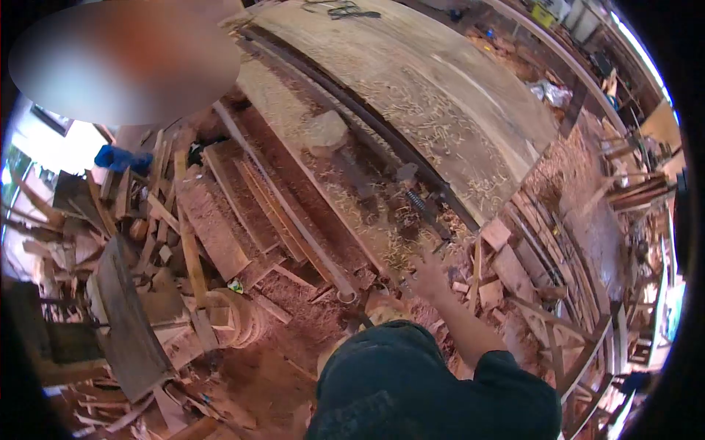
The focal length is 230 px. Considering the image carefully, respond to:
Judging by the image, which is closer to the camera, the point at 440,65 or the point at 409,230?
the point at 409,230

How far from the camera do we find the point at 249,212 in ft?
3.92

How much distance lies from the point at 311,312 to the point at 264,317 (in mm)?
296

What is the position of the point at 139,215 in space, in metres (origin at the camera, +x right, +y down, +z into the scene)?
(-2.098, -0.087, 1.557)

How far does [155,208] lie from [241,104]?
43.68 inches

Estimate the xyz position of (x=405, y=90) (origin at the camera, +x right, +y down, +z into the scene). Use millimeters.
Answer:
(207, -473, 681)

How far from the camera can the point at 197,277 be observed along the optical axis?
1084mm

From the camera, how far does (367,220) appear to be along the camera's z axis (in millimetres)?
647

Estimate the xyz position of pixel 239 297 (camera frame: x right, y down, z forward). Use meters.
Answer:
(-0.580, 0.396, 1.069)

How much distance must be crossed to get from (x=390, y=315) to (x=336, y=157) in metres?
0.50

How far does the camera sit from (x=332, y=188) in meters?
0.68

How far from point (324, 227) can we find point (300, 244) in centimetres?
16.5

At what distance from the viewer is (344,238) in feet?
4.14

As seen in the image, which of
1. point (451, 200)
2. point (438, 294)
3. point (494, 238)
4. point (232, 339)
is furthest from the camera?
point (494, 238)

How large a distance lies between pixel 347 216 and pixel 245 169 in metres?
0.94

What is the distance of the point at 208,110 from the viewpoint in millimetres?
1757

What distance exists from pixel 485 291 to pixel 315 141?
142.3 centimetres

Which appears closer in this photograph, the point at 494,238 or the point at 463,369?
the point at 463,369

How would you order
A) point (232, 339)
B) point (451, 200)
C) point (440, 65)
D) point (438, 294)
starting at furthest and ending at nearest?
point (232, 339) → point (440, 65) → point (451, 200) → point (438, 294)

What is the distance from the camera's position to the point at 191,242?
1.19 m

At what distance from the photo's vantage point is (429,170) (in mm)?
593

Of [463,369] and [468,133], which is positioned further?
[468,133]

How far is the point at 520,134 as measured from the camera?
2.100 feet
